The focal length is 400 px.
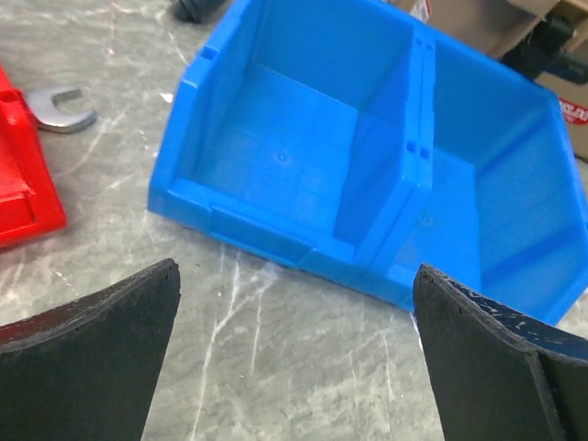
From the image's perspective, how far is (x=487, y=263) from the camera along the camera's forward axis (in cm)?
36.9

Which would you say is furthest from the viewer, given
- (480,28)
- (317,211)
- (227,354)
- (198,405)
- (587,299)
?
(587,299)

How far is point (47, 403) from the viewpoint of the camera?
0.251 ft

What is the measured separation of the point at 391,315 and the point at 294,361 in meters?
0.094

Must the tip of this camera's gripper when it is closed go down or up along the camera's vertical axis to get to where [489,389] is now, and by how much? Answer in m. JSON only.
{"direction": "down", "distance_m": 0.018}

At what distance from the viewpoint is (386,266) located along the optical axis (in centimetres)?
26.8

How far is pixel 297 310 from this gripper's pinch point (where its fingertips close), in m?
0.156

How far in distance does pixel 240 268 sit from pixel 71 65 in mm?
229

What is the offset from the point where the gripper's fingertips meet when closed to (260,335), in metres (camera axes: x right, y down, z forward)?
(-0.024, 0.062, 0.129)

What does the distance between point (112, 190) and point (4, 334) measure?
234 millimetres

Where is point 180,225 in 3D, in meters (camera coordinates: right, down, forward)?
(-0.085, 0.004, 0.302)

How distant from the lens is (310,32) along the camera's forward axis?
38.0 cm

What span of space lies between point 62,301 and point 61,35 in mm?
247

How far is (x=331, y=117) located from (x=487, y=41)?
0.174 m

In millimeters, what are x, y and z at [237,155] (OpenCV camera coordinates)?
(-49, -56, 349)

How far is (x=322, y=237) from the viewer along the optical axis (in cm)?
26.8

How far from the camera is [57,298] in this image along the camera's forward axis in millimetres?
250

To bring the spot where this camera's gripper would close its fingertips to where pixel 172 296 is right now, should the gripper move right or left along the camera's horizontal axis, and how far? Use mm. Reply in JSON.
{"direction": "left", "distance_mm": 44}

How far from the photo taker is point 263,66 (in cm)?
41.5

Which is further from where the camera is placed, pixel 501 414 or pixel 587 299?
pixel 587 299

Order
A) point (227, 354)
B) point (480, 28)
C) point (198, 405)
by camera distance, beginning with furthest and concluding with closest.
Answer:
point (480, 28) → point (227, 354) → point (198, 405)

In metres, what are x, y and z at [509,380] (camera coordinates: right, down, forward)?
(0.042, 0.031, 0.074)

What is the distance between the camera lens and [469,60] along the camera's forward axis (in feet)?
1.191

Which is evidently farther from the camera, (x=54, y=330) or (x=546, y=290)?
(x=546, y=290)

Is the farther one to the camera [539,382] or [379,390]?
[379,390]

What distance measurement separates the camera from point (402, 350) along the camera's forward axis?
30.8 cm

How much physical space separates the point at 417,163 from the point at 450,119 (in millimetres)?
201
